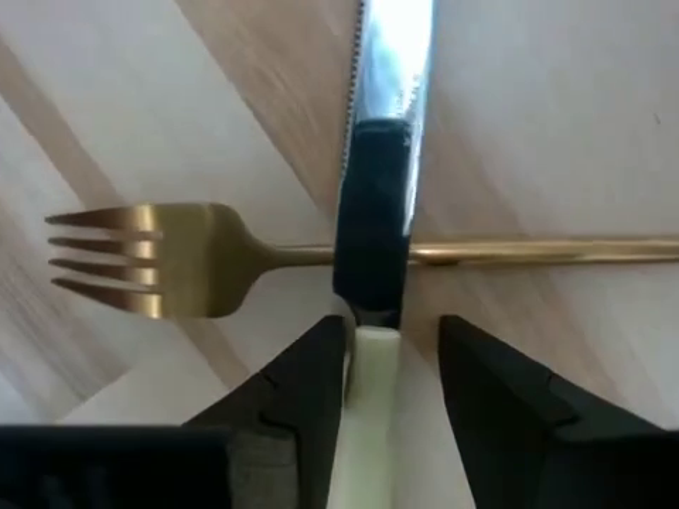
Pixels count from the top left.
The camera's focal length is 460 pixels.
Prompt: How far would my fingertips travel in a straight line to get to the knife located at (395, 85)? Give it in meters. Roughly is fine.
Response: 0.06

Prompt: left/right distance from the fingertips to the gold fork located at (153, 262)
Give it in meters. Roughly is fine.
Response: 0.05 to the left

Prompt: How far is the gold fork located at (153, 262) displaced vertically from the end effector's aim, in the end effector frame? Give it in meters. Roughly is fine.
Response: 0.02 up

Prompt: Report the depth value at the gold fork located at (153, 262). Give it in meters. Roughly is fine.
Response: 0.09

